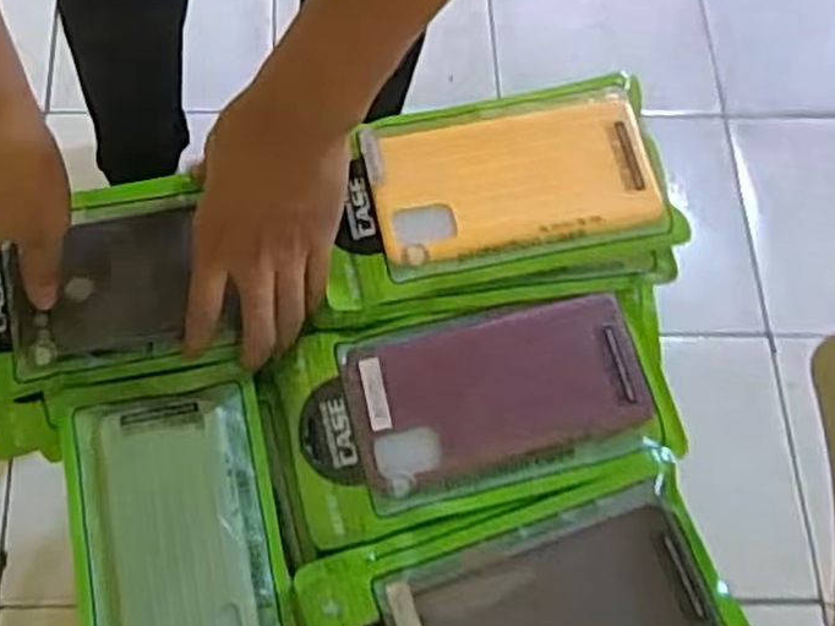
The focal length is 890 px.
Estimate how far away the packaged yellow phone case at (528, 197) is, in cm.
51.6
